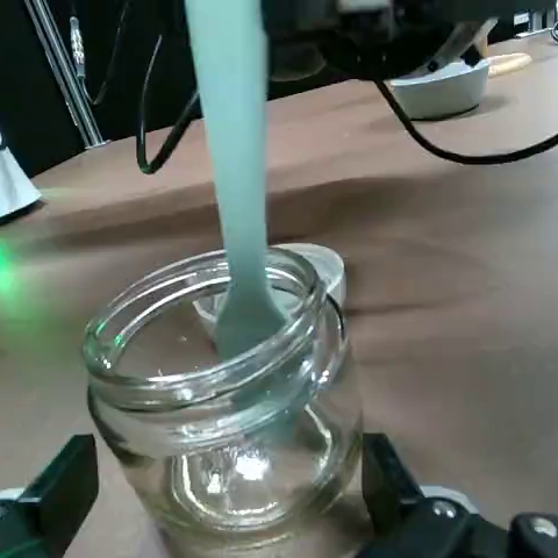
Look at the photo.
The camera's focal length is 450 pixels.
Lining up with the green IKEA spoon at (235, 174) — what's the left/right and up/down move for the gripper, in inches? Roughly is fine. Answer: right by 0in, then up by 3in
